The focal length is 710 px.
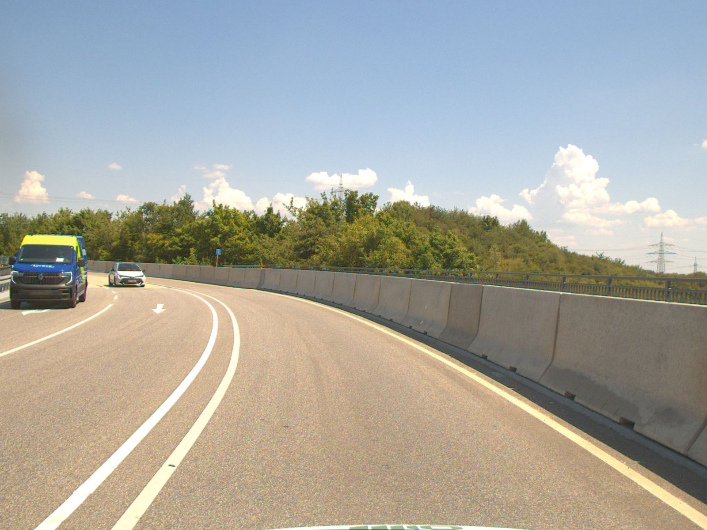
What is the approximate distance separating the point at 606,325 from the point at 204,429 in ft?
14.1

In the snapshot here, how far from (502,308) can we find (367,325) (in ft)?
22.5

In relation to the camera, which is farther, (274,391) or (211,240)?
(211,240)

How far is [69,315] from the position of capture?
840 inches

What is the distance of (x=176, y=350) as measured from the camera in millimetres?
12860

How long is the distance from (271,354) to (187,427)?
18.2 ft

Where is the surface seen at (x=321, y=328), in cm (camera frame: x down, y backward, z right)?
(147, -1723, -78)

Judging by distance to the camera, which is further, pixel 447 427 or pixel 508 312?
pixel 508 312

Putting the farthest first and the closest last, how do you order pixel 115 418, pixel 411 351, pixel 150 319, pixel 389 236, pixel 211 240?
pixel 211 240 → pixel 389 236 → pixel 150 319 → pixel 411 351 → pixel 115 418

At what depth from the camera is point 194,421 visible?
699 cm

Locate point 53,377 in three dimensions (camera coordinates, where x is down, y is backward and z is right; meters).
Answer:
(1.46, -9.79, -4.07)

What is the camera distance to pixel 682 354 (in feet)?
20.0

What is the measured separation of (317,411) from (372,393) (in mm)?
1256

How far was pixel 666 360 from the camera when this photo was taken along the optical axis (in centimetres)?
632

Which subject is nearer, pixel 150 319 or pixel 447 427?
pixel 447 427

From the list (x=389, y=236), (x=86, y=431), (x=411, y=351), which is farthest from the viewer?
(x=389, y=236)

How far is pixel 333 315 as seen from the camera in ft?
70.4

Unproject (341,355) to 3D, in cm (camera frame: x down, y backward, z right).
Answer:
(146, -1211, -20)

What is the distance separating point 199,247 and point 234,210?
5.54m

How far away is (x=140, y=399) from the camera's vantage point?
8.13 meters

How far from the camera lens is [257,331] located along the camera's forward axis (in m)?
16.5

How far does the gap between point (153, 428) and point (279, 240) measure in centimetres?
6058

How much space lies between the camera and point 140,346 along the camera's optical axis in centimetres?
1352
